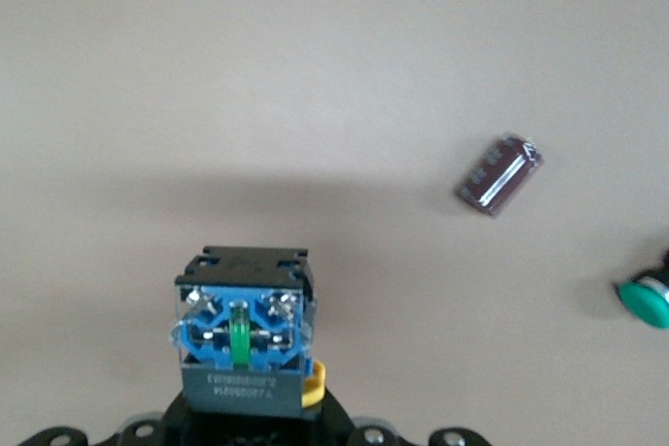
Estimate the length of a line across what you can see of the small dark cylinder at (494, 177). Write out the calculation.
Physical size ≈ 5.6 cm
Edge pixels: (470, 206), (527, 140)
Size in pixels = √((527 - 470)² + (206 - 140)²) = 87 px
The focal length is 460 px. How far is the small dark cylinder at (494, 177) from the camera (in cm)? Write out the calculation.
Depth = focal length × physical size / size in pixels = 460 × 5.6 / 87 = 29.6 cm
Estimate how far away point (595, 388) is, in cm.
35.6
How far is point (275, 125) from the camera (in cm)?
33.2
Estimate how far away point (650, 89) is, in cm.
31.5
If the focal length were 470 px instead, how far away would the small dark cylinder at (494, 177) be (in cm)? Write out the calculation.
Depth = focal length × physical size / size in pixels = 470 × 5.6 / 87 = 30.3 cm
